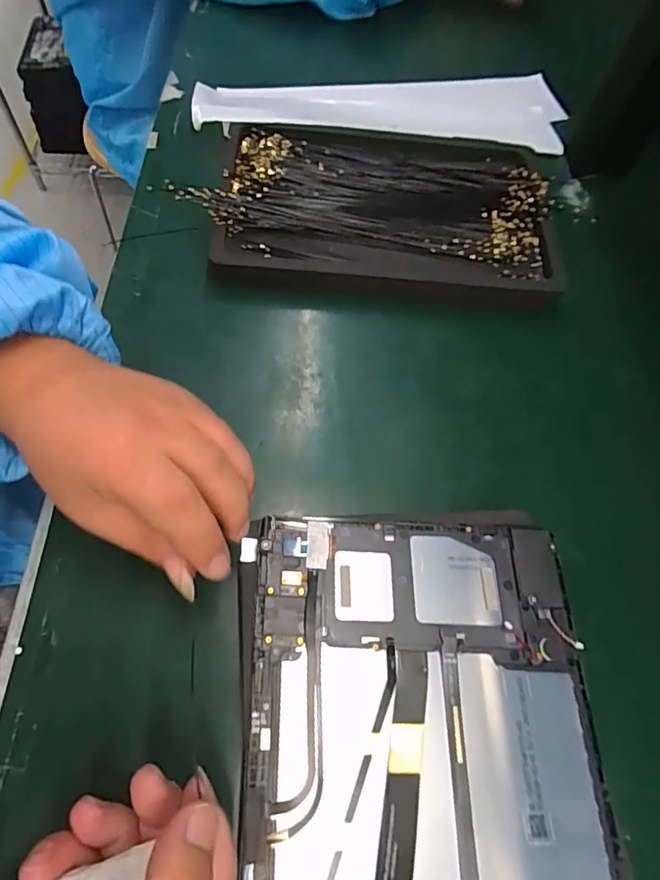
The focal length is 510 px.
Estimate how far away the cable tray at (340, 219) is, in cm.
38.1
